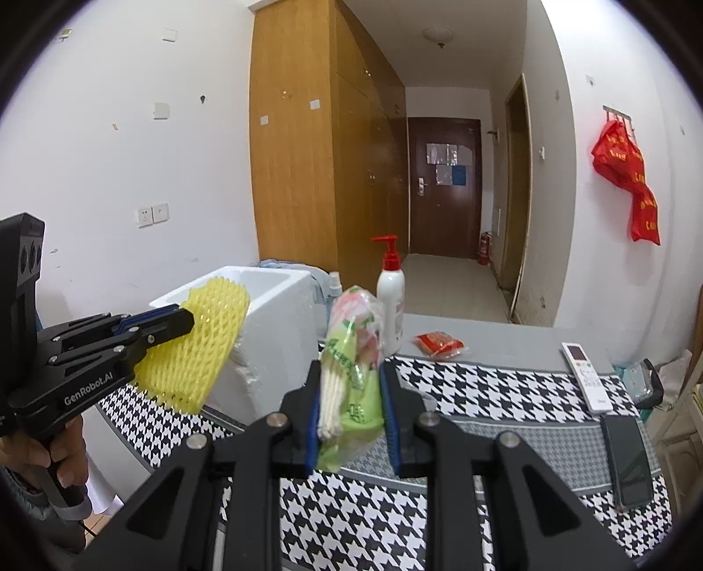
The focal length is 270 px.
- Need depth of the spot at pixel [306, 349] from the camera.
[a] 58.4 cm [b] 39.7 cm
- [b]
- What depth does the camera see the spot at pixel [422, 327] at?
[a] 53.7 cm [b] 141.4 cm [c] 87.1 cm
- [a]
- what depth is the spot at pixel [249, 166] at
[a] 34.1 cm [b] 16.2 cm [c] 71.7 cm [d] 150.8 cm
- [d]
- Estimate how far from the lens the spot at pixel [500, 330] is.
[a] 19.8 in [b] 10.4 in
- [a]
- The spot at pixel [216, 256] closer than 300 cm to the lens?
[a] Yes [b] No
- [a]
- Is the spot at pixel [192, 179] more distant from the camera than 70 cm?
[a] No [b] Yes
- [b]
